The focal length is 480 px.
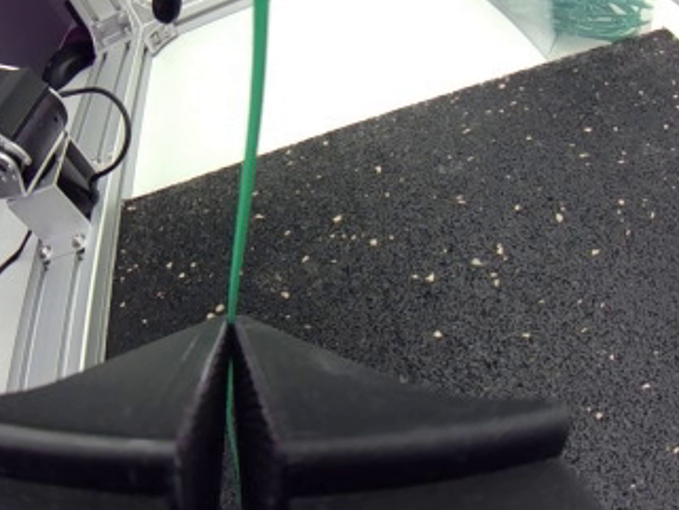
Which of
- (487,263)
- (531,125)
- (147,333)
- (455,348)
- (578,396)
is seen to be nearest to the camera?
(578,396)

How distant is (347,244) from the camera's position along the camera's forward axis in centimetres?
33.9

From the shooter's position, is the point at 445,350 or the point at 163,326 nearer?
the point at 445,350

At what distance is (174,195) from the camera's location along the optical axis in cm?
41.0

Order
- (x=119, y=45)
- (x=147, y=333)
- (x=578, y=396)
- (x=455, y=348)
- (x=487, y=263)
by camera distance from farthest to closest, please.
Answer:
(x=119, y=45)
(x=147, y=333)
(x=487, y=263)
(x=455, y=348)
(x=578, y=396)

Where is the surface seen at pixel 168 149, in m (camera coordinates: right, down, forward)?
(-0.178, -0.110, 0.472)

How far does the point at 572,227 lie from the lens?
300 mm

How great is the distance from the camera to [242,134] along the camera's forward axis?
45.5cm

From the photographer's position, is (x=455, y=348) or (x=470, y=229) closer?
(x=455, y=348)

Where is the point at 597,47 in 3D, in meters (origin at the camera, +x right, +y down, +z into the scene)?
(0.260, -0.185, 0.386)

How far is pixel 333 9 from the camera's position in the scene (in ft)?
1.834

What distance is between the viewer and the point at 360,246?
334 millimetres

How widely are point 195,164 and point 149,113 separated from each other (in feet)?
0.470

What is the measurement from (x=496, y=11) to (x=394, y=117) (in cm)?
21.7

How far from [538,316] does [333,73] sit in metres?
0.327

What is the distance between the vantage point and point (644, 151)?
0.315m

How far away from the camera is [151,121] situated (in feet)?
1.684

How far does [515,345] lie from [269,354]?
22.7 centimetres

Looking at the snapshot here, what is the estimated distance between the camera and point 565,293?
0.278 meters

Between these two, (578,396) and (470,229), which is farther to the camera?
(470,229)

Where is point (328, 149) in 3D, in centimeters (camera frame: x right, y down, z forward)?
(-0.8, -8.8, 39.6)

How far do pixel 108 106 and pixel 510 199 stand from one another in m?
0.440

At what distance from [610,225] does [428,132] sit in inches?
6.48
